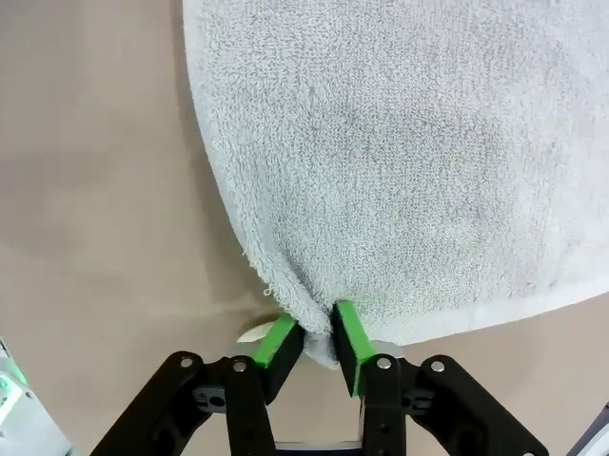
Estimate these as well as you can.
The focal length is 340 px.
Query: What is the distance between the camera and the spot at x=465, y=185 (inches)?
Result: Roughly 5 in.
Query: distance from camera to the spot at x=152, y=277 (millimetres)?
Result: The camera is 138 mm from the spot at x=152, y=277.
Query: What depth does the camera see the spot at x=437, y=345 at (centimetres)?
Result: Somewhere near 17 cm.
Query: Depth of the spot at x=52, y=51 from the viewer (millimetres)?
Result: Approximately 94 mm.
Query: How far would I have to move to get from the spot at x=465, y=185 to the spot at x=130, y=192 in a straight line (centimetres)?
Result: 14 cm or so.
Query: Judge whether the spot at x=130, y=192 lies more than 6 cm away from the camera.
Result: yep
